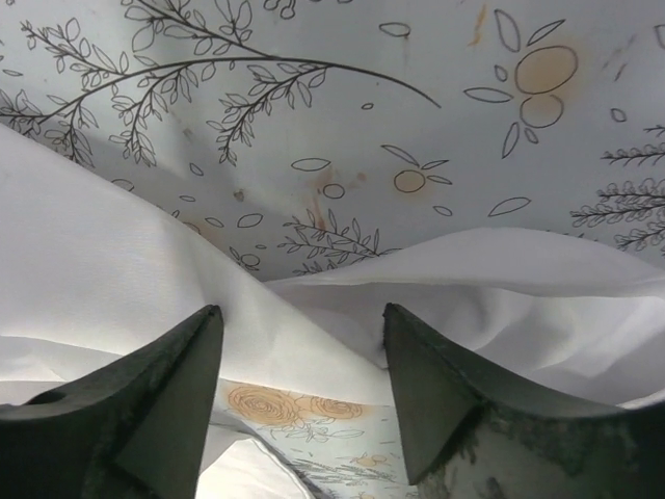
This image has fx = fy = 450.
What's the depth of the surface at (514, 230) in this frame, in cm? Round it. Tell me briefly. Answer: The estimated depth of the surface at (514, 230) from the camera is 14 cm.
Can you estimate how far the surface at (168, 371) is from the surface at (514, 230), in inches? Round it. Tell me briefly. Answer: The surface at (514, 230) and the surface at (168, 371) sit about 4 in from each other.
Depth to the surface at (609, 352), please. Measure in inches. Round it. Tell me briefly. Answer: The camera is separated from the surface at (609, 352) by 6 in.
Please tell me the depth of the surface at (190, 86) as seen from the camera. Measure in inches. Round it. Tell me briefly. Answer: The range from the camera to the surface at (190, 86) is 5 in.
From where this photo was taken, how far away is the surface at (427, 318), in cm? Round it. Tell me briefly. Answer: In this image, the depth of the surface at (427, 318) is roughly 16 cm.
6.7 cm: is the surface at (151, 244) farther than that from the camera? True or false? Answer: True.
